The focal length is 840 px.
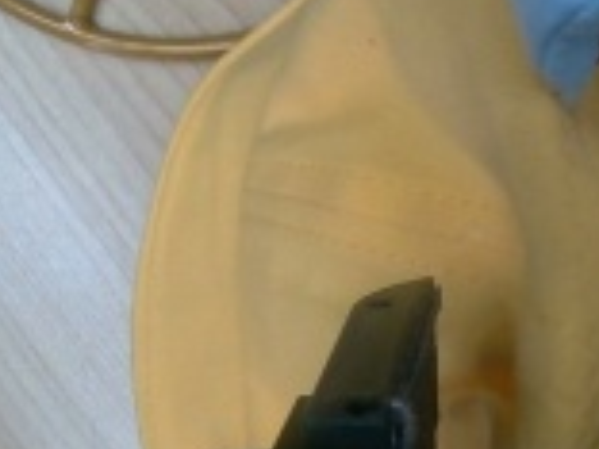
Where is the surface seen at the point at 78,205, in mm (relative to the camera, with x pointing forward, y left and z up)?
(230, 54, 4)

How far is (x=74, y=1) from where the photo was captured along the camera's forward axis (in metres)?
0.231

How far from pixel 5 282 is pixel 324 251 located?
12.0 centimetres

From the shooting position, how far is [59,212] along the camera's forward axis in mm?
230

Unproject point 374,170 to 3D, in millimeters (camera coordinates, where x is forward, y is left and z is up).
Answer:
(129, -12, 8)

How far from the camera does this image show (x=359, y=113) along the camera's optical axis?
0.131 metres

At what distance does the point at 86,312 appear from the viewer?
0.745 feet

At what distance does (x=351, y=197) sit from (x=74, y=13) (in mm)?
125

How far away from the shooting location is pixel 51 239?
0.754ft

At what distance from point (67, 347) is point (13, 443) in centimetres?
2.8

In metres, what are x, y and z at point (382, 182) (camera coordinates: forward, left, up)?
(0.128, -0.013, 0.006)

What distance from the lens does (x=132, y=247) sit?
22.7cm

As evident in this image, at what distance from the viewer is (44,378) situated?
0.744ft

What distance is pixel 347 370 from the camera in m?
0.082

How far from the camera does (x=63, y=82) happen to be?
23.3 centimetres
